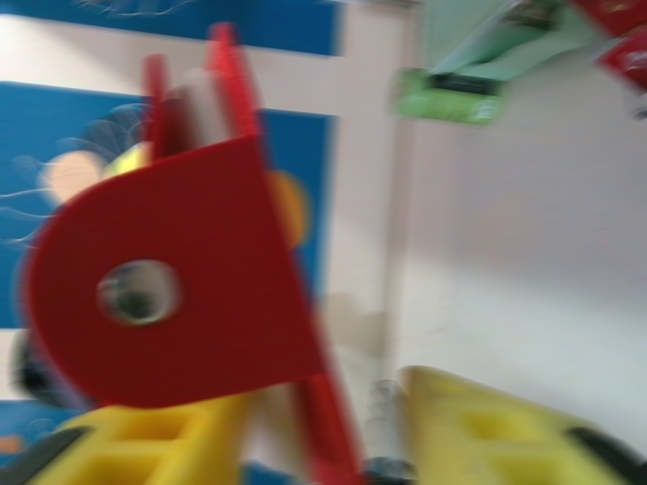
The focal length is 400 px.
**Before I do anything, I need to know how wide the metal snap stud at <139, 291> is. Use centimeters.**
1.0

